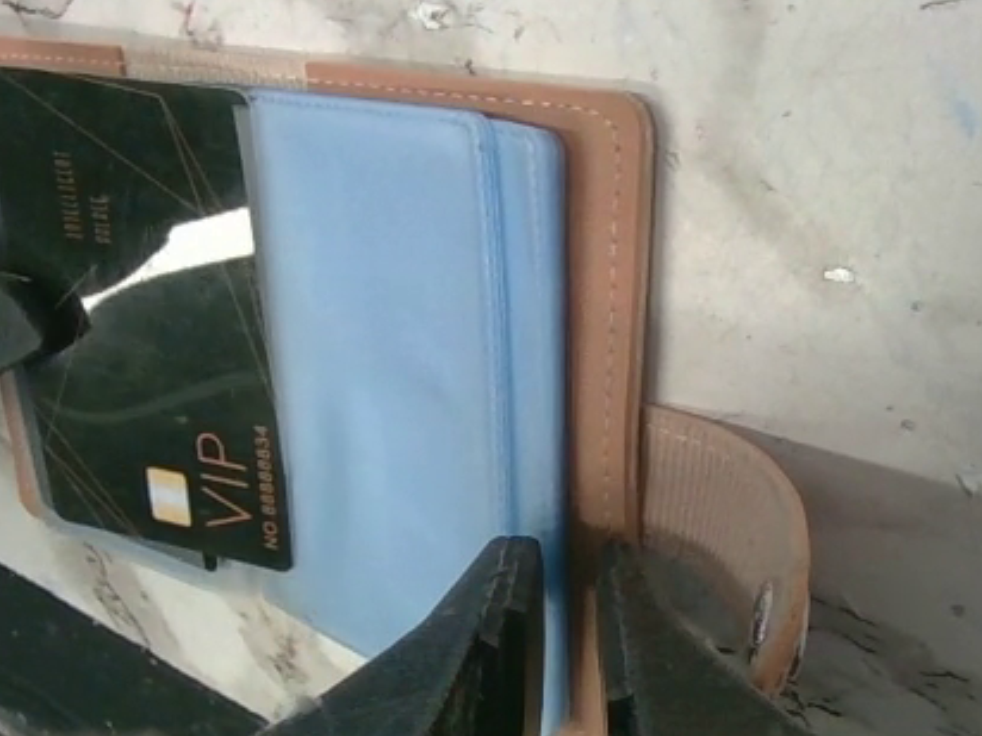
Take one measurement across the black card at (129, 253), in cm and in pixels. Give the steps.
True size: about 8.5 cm
Edges: (111, 78), (159, 540)
Size in pixels = sqrt((159 - 111)^2 + (540 - 78)^2) = 464 px
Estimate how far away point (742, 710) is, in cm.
8.5
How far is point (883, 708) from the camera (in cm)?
13.8
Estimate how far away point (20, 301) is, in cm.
17.9
